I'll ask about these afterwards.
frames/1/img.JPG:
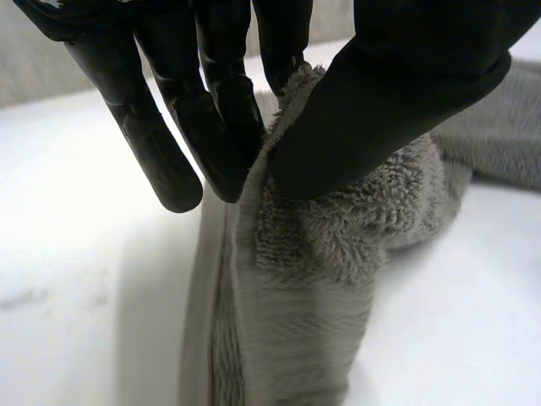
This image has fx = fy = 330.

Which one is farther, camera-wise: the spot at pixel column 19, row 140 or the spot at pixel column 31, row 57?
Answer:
The spot at pixel column 31, row 57.
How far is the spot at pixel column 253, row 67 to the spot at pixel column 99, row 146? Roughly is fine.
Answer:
About 35 cm.
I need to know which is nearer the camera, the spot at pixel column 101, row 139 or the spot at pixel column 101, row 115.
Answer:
The spot at pixel column 101, row 139.
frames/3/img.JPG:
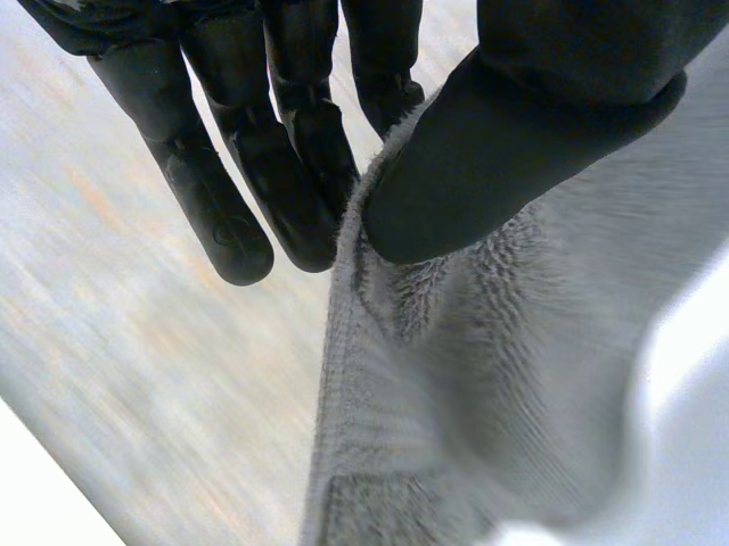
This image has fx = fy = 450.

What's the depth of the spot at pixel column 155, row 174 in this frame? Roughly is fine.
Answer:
About 56 cm.
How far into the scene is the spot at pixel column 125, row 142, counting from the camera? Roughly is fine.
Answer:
About 56 cm.
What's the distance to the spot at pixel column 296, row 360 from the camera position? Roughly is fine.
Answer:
About 56 cm.
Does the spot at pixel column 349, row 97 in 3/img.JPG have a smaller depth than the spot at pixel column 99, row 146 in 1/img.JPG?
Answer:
No.
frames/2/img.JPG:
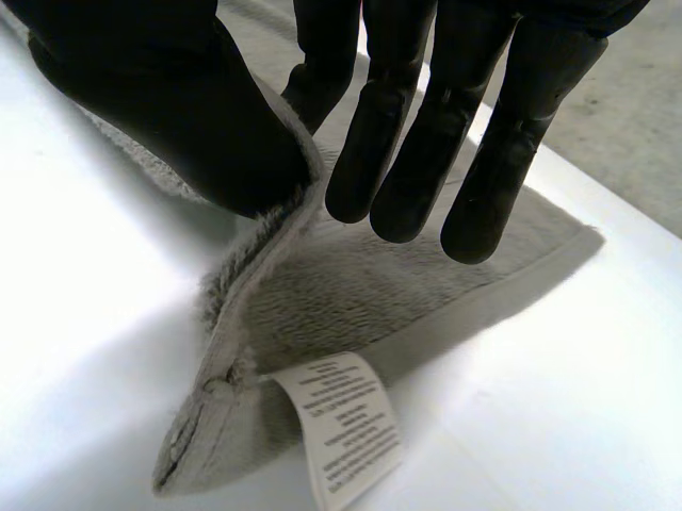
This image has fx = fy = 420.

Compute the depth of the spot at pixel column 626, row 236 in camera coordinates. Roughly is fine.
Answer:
About 46 cm.
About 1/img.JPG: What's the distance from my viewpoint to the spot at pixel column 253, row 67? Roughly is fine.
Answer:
About 62 cm.
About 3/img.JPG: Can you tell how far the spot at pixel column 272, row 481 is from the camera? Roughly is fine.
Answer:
About 55 cm.
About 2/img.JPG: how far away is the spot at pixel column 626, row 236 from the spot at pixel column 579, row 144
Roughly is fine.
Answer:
About 18 cm.
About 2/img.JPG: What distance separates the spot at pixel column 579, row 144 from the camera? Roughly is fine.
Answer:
About 58 cm.
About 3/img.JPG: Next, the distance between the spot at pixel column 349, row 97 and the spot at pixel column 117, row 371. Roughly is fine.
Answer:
About 46 cm.
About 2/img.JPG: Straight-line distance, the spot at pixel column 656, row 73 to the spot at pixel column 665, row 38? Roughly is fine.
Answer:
About 4 cm.
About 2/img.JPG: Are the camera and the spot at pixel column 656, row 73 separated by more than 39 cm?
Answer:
Yes.
